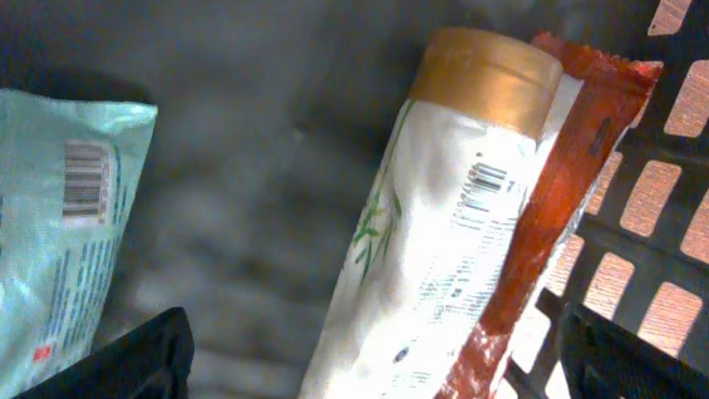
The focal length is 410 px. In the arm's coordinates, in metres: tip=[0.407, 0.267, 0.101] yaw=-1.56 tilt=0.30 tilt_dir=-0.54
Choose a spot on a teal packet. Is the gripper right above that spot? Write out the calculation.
Teal packet: pixel (59, 147)
Going straight down, the gripper lands at: (350, 242)
Error right in the image ≈ -0.091 m
Error up in the image ≈ 0.037 m
Image right, in the arm's axes = (cos(yaw), sin(yaw)) = (cos(-1.56), sin(-1.56)) = (0.011, -1.000)
Image up, in the arm's axes = (-sin(yaw), cos(yaw)) = (1.000, 0.011)
Move = error right × image right + error up × image up = -0.091 × (0.011, -1.000) + 0.037 × (1.000, 0.011) = (0.036, 0.091) m
New position = tip + move = (0.407, 0.267) + (0.036, 0.091) = (0.443, 0.358) m
Length of the move = √(0.036² + 0.091²) = 0.098 m
Lined up (within 0.02 m)? 0.098 ≥ 0.02, so no
